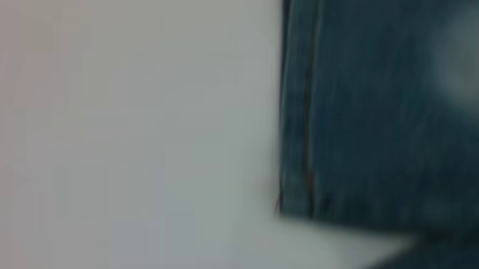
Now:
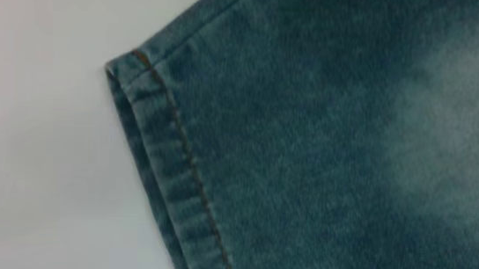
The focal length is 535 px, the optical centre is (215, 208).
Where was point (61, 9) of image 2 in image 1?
out of view
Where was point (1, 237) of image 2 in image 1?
out of view
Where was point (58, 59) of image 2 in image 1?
out of view
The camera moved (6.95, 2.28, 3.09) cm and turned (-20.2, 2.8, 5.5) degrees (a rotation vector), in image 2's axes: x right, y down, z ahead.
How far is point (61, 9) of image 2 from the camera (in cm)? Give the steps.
Match in image 1: out of view, so can't triangulate
Estimated depth ≈ 23.1 cm
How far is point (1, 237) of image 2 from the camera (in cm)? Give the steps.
Match in image 1: out of view, so can't triangulate
Estimated depth ≈ 23.4 cm
